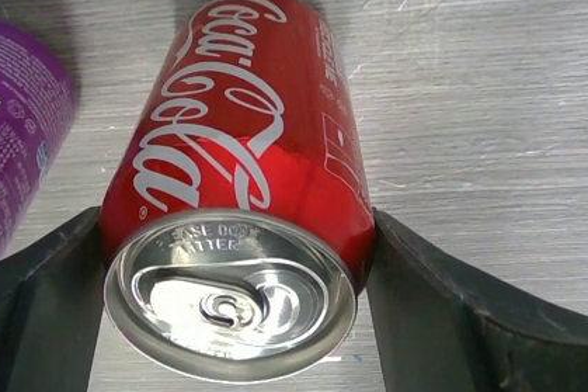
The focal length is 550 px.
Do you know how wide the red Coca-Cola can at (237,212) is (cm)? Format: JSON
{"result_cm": 5.9}
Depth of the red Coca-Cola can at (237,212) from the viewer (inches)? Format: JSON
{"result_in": 4.3}
